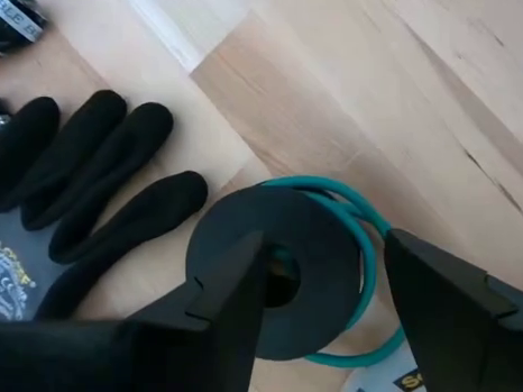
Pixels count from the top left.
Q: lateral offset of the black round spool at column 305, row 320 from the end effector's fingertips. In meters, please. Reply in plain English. I need to move sideways to line up with the black round spool at column 305, row 320, and the move is 0.005 metres left.
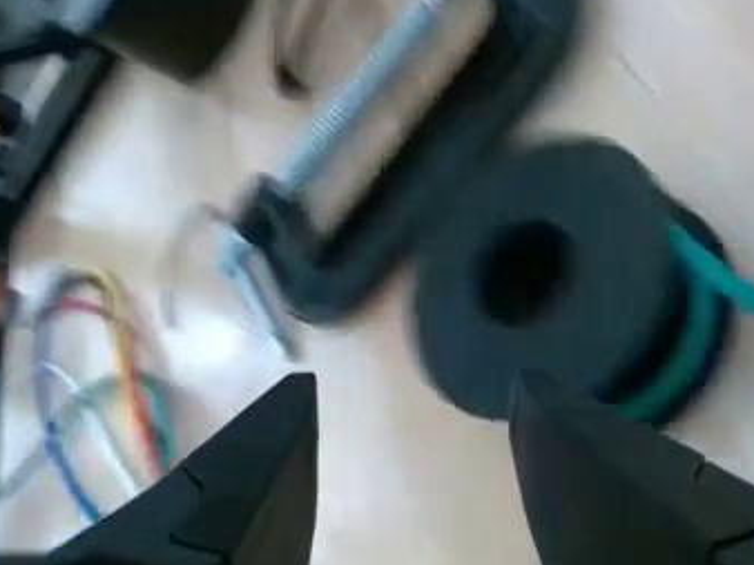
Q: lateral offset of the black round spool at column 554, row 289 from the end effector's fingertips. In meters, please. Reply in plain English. I need to move sideways to line up with the black round spool at column 554, row 289, and the move is 0.033 metres right.
